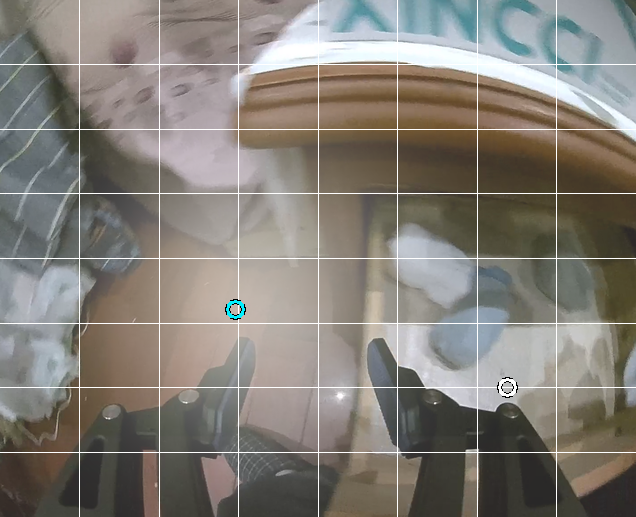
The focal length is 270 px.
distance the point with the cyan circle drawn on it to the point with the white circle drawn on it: 53 centimetres
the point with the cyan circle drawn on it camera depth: 58 centimetres
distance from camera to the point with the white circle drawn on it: 20 centimetres
